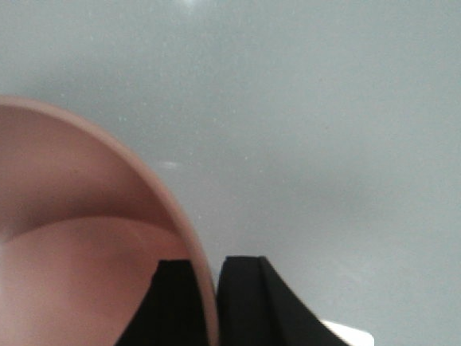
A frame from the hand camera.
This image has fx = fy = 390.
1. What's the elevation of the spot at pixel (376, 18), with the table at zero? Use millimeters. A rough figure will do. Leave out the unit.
0
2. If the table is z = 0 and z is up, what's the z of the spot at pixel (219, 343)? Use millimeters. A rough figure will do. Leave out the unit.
107
